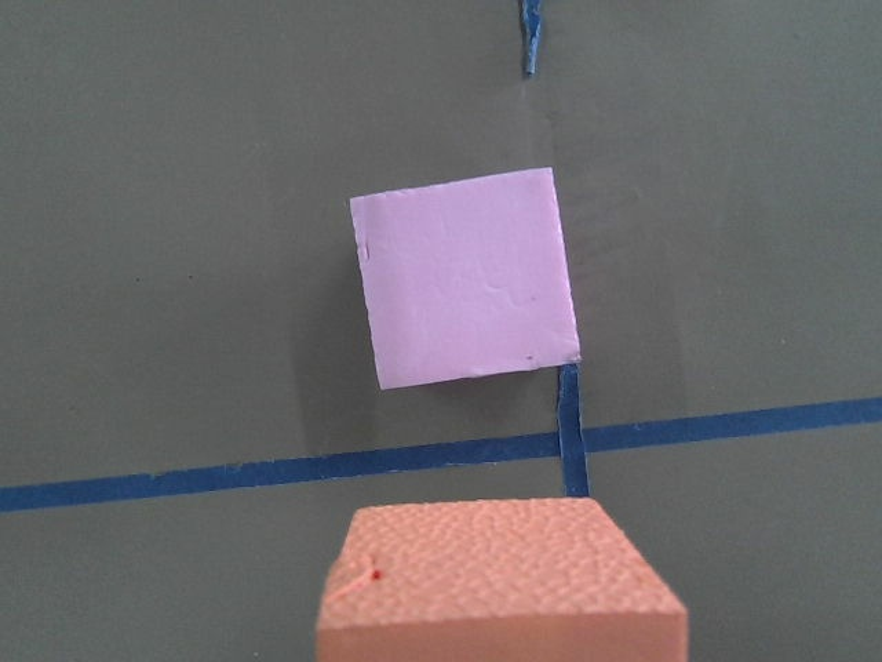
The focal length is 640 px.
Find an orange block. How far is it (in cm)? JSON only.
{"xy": [502, 586], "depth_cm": 9.1}
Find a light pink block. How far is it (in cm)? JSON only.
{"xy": [469, 276], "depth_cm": 19.5}
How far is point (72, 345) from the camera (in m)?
0.257
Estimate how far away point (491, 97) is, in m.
0.254
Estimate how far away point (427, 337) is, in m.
0.196
